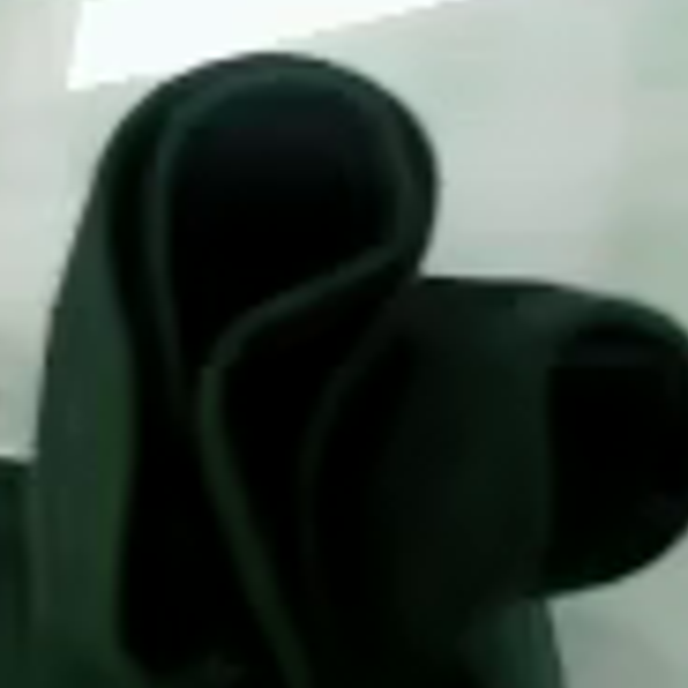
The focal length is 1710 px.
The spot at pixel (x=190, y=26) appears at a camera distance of sixty centimetres.
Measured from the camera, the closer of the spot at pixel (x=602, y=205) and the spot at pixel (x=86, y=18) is the spot at pixel (x=602, y=205).
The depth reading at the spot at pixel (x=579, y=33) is fifty centimetres.
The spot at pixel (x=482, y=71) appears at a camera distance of fifty-one centimetres.
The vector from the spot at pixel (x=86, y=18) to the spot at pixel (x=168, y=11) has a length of five centimetres.
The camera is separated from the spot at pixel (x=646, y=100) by forty-eight centimetres.
